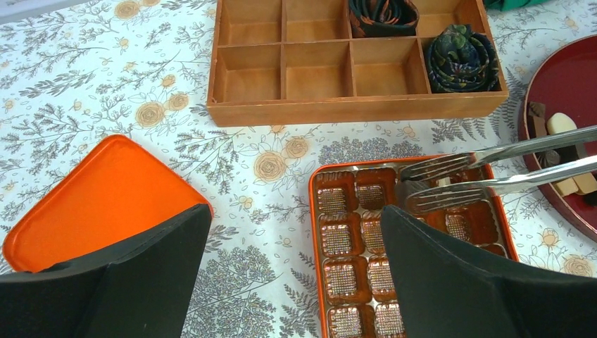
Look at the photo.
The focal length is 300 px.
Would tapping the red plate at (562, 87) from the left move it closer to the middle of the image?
no
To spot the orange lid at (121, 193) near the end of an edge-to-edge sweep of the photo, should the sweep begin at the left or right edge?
right
